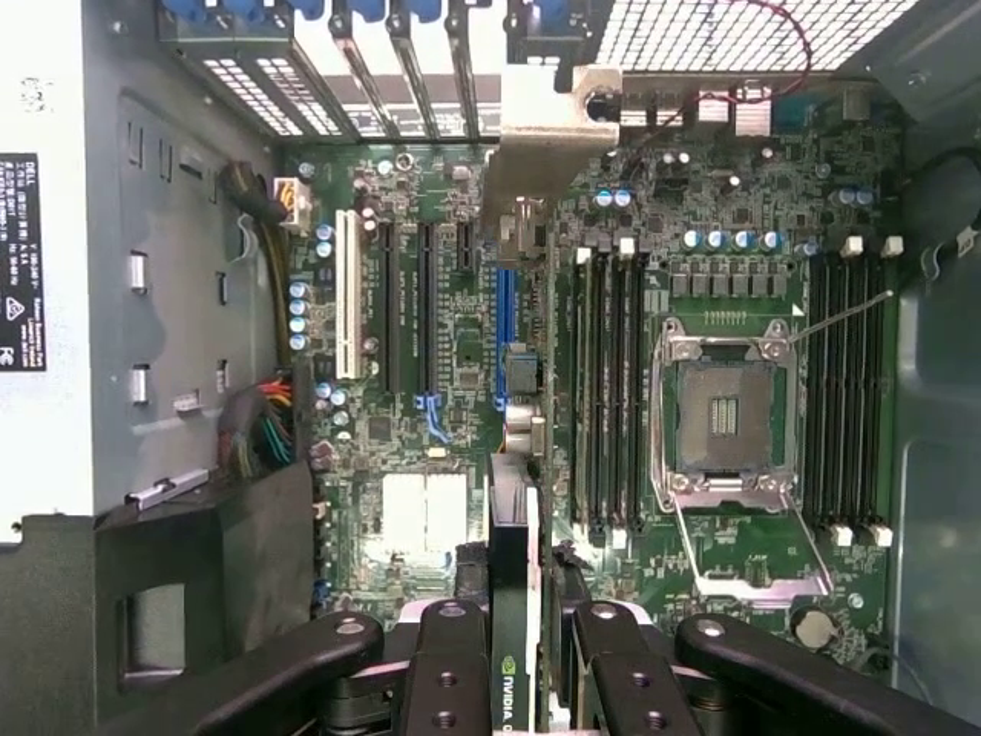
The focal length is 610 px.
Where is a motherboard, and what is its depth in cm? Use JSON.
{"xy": [669, 325], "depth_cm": 31.9}
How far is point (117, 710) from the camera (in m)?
0.192
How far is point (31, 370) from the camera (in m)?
0.180
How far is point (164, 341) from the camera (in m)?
0.221
